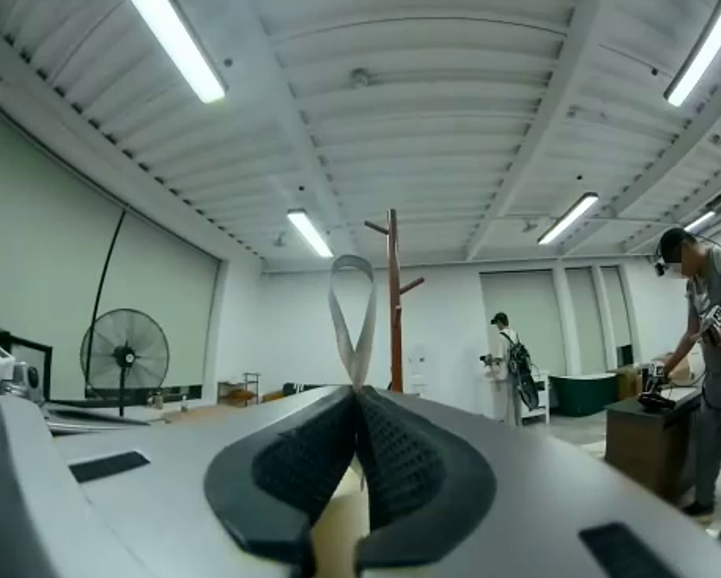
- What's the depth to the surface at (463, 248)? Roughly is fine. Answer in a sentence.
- From the lens, the surface at (463, 248) is about 4.77m away.
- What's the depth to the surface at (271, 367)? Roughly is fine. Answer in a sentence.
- From the lens, the surface at (271, 367) is about 5.14m away.
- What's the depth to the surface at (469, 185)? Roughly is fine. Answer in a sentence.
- From the lens, the surface at (469, 185) is about 2.86m away.
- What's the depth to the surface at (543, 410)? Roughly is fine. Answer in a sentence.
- From the lens, the surface at (543, 410) is about 3.48m away.
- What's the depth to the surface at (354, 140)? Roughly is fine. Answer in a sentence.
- From the lens, the surface at (354, 140) is about 2.23m away.
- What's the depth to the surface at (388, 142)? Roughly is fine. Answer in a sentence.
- From the lens, the surface at (388, 142) is about 2.25m away.
